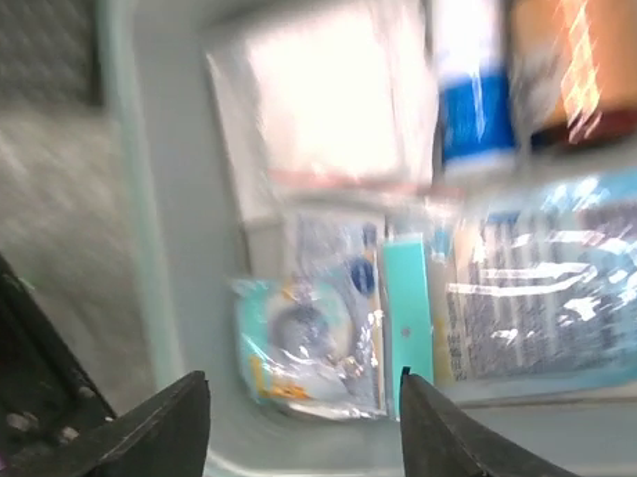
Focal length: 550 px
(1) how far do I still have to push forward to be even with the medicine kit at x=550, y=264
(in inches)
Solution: 3.2 in
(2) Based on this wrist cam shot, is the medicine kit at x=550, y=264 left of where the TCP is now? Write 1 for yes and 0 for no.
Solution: 0
